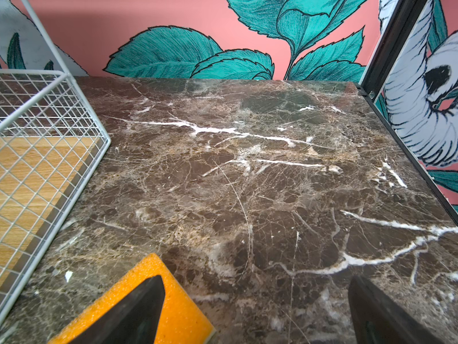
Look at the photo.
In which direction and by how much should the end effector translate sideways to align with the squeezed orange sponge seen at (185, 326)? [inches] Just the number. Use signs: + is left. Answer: +1.7
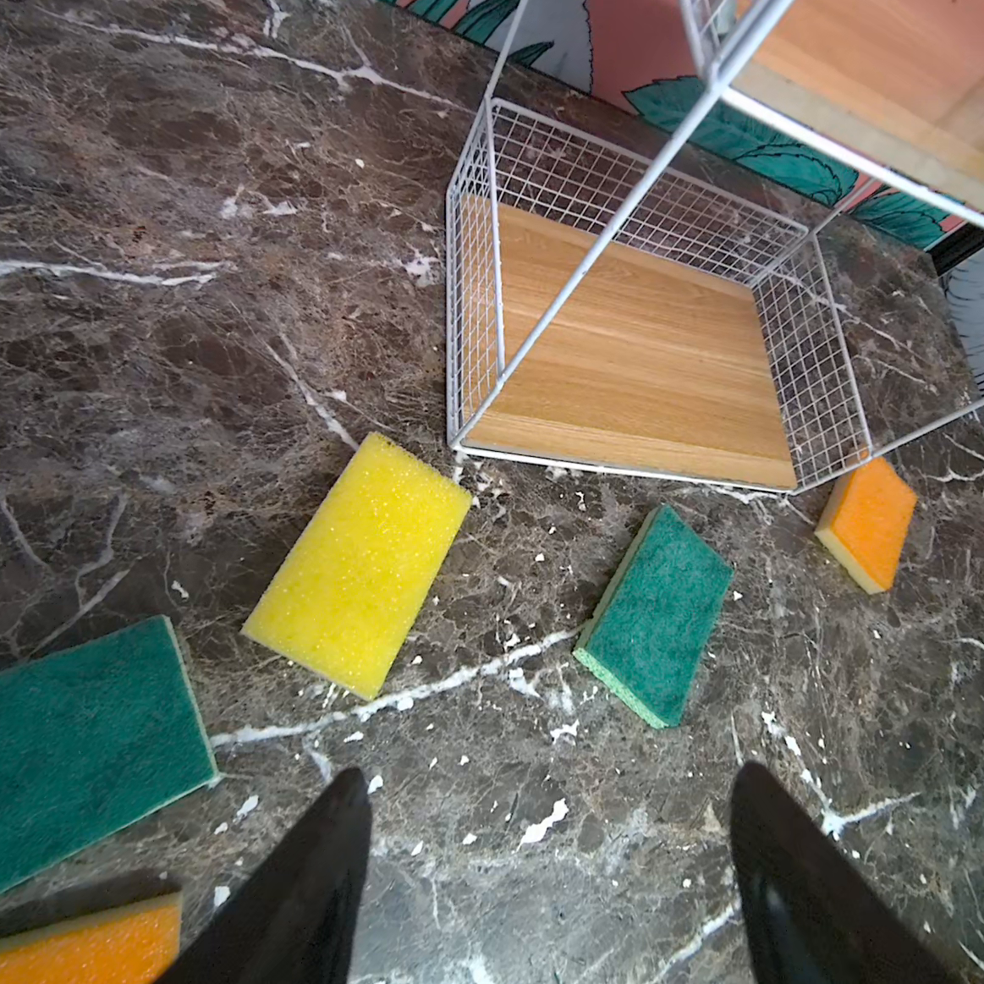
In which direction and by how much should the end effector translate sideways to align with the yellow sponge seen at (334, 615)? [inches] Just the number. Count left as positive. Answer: +3.9
